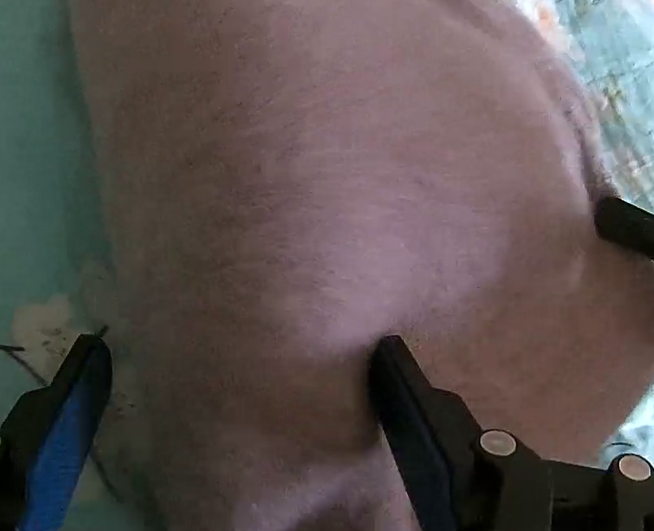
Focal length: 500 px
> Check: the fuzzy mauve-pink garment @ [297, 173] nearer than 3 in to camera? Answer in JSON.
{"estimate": false}
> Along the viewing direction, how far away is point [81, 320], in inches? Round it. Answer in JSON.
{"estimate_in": 5}
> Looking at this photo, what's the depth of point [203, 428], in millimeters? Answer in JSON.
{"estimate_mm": 103}
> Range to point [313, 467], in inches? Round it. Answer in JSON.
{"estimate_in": 4}
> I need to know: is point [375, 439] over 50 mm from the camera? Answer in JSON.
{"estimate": true}
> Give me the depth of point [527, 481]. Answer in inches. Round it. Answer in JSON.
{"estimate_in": 3}
